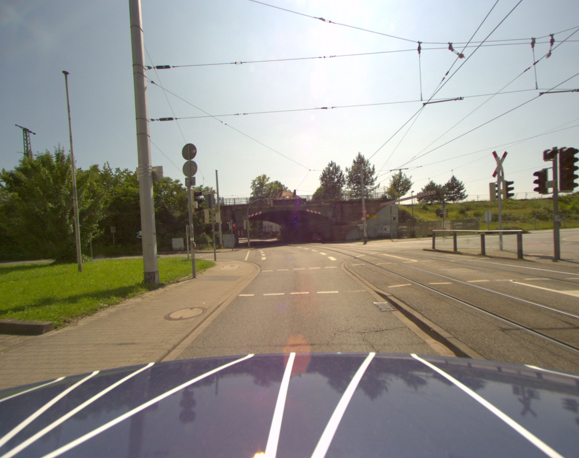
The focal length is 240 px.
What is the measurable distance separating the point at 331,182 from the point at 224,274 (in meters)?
34.5

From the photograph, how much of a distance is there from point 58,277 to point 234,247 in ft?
76.6

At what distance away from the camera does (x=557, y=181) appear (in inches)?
300

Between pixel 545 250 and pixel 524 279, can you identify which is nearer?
pixel 524 279

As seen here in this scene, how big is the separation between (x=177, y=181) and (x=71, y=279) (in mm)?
22383

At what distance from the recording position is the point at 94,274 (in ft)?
29.4

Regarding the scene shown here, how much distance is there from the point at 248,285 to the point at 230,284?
651 mm

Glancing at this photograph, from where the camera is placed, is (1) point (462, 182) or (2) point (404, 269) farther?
(1) point (462, 182)

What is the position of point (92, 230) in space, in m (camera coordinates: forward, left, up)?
(13.09, 10.79, -0.07)

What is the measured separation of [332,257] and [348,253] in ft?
6.88

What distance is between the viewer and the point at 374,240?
31.8m

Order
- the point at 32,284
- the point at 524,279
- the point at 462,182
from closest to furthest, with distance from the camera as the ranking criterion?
the point at 524,279, the point at 32,284, the point at 462,182

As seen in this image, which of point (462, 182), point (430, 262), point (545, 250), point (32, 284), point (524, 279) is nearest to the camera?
point (524, 279)

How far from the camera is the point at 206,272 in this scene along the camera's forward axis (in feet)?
33.1

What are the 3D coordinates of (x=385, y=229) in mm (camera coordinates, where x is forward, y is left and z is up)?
(31890, -13220, -92)

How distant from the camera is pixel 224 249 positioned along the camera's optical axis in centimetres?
2834

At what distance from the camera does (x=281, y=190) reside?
77627mm

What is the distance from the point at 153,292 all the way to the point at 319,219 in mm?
32474

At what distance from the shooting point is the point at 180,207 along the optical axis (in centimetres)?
2917

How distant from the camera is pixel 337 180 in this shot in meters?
42.0

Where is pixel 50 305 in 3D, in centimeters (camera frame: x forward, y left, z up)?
(505, 508, -162)

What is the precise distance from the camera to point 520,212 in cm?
4136
